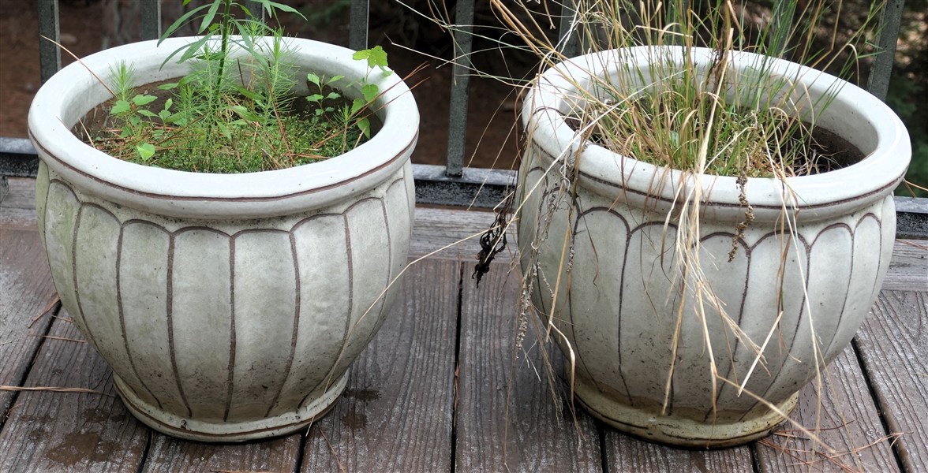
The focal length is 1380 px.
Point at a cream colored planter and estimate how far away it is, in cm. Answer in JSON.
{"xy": [224, 258], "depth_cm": 130.1}
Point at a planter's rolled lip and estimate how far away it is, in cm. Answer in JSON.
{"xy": [215, 185], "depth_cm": 126.7}
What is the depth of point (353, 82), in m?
1.485
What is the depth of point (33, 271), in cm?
173.2
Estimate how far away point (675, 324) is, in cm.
134.6
